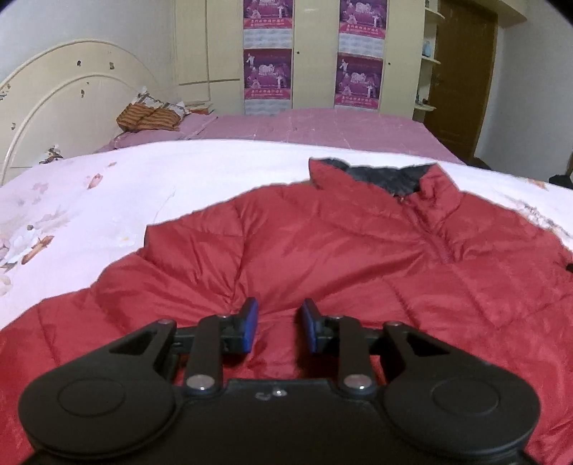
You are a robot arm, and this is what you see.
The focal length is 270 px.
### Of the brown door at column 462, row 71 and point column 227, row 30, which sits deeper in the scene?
brown door at column 462, row 71

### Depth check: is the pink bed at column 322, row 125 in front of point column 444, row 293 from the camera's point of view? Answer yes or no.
no

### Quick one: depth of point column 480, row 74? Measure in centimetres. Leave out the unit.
185.1

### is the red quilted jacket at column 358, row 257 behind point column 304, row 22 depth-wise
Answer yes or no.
no

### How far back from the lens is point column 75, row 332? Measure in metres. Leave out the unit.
0.123

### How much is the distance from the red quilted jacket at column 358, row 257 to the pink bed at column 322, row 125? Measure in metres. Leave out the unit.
1.346

